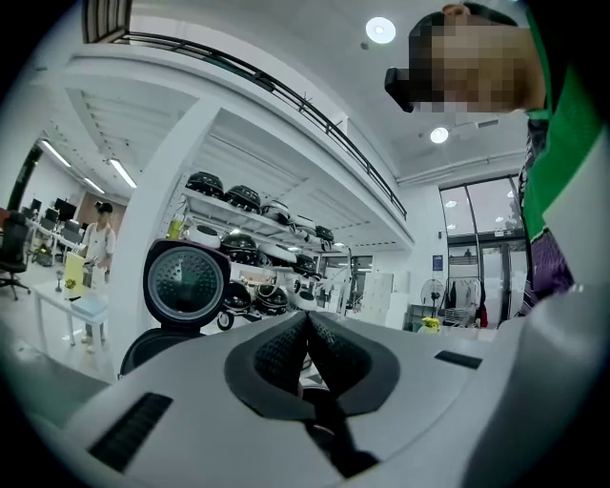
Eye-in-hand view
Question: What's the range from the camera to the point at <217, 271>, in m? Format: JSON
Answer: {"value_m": 0.417}

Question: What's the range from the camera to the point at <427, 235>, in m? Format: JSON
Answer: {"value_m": 3.578}

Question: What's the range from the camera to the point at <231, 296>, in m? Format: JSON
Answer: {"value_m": 1.065}

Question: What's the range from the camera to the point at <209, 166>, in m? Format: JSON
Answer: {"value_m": 2.029}

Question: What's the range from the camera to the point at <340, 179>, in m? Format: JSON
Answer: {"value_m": 1.749}

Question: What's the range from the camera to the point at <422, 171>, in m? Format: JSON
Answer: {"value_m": 3.735}

